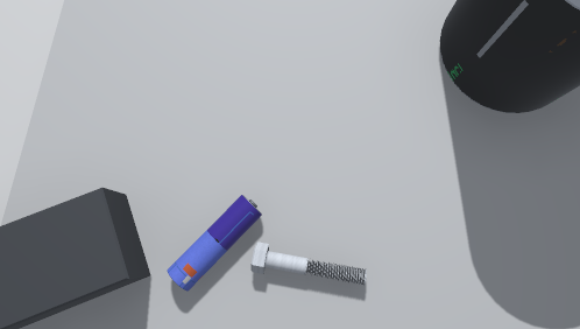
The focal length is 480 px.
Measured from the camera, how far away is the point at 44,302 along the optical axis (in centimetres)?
21.3

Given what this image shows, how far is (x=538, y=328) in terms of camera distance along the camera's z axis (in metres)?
0.233

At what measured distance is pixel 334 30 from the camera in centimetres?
26.3

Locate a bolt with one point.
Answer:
(303, 265)

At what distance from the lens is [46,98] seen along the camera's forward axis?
0.262 m

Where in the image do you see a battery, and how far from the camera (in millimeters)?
(213,243), 232 millimeters

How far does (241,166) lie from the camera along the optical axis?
252mm

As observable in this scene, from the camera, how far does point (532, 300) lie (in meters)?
0.235

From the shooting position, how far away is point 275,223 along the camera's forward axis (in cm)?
24.6

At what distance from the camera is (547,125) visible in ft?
0.819
